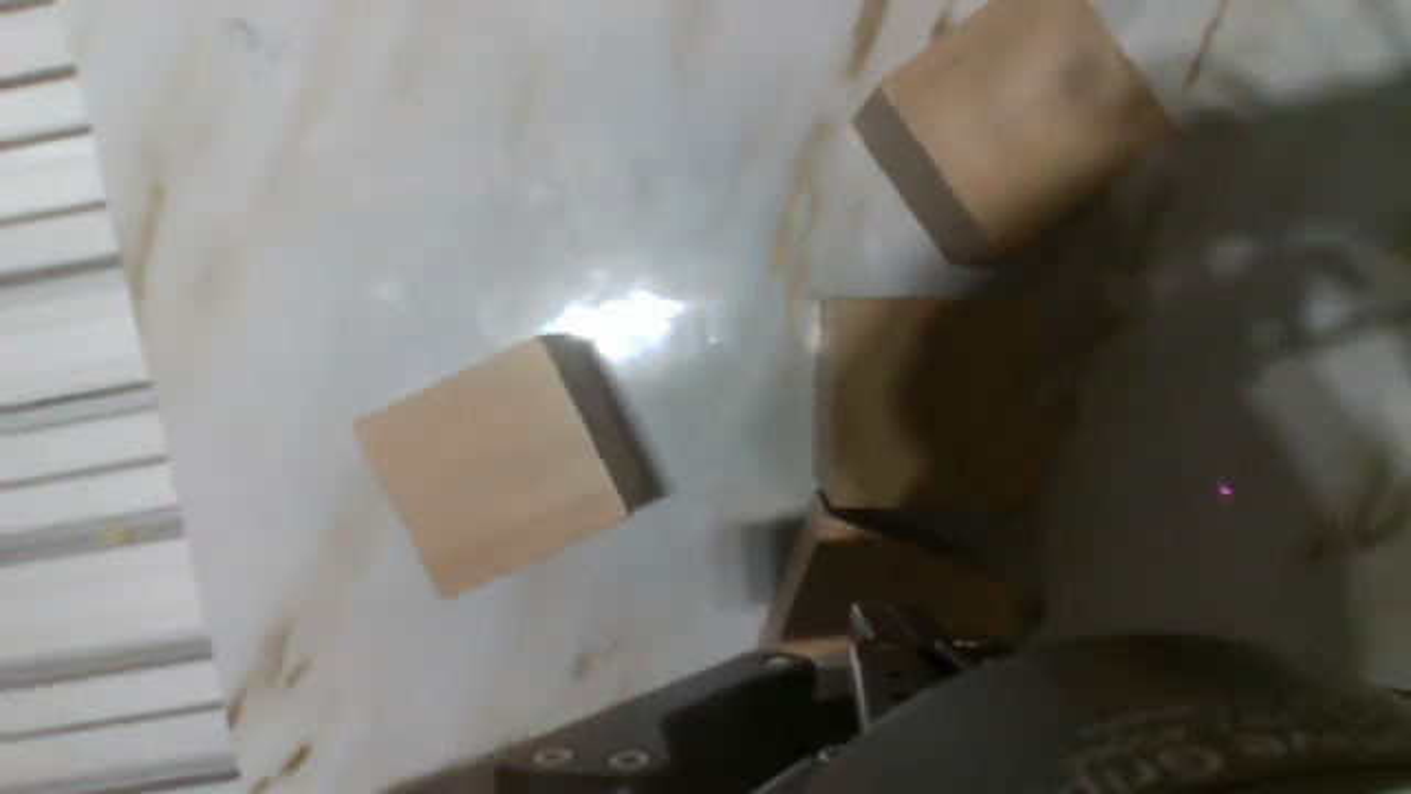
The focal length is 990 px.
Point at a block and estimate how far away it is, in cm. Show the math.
Pixel: (512, 466)
Edges: (465, 369), (552, 553)
Span in pixels = √((552 - 465)² + (553 - 369)²) = 204 px
Real span ≈ 5.8 cm
Depth = focal length · real span / span in pixels = 990 · 5.8 / 204 = 28.1 cm
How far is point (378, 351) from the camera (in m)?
0.342
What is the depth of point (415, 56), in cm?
33.6
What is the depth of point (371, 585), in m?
0.348
